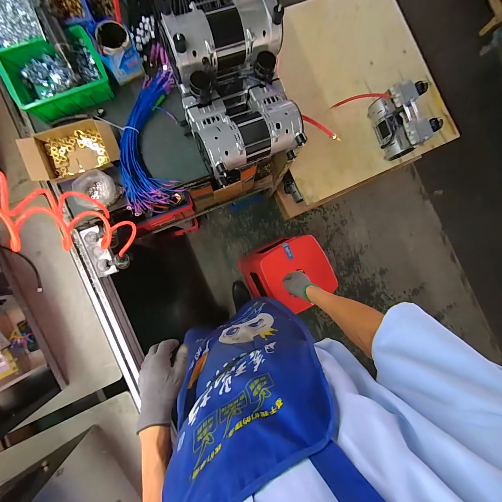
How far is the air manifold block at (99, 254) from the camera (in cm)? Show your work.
Endpoints: (89, 227), (108, 275)
True span ≈ 15.9 cm
Span in pixels = √((108 - 89)² + (275 - 227)²) = 52 px
Focal length ≈ 230 px
Depth = focal length · true span / span in pixels = 230 · 15.9 / 52 = 70.3 cm
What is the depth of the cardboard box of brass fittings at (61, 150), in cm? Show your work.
Endpoints: (24, 166), (115, 137)
True span ≈ 28.3 cm
Span in pixels = √((115 - 24)² + (166 - 137)²) = 96 px
Depth = focal length · true span / span in pixels = 230 · 28.3 / 96 = 67.8 cm
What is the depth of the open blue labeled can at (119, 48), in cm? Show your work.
Endpoints: (103, 21), (131, 81)
True span ≈ 19.4 cm
Span in pixels = √((131 - 103)² + (81 - 21)²) = 66 px
Depth = focal length · true span / span in pixels = 230 · 19.4 / 66 = 67.6 cm
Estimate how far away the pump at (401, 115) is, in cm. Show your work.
Endpoints: (392, 85), (417, 146)
True span ≈ 32.7 cm
Span in pixels = √((417 - 392)² + (146 - 85)²) = 66 px
Depth = focal length · true span / span in pixels = 230 · 32.7 / 66 = 114.0 cm
